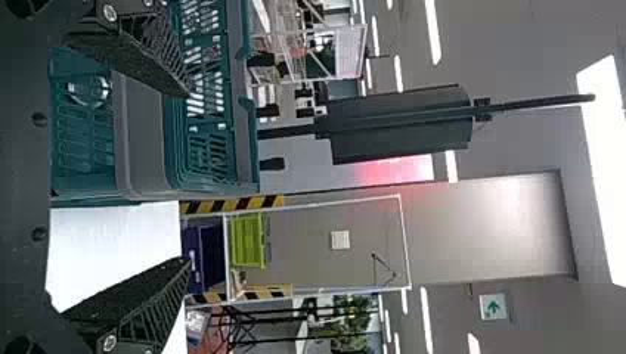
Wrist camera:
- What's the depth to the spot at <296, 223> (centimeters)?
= 228
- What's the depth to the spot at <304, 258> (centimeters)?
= 224
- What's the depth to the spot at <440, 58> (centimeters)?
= 413
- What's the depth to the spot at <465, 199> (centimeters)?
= 219
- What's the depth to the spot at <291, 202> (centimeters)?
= 232
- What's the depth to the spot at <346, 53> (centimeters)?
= 217
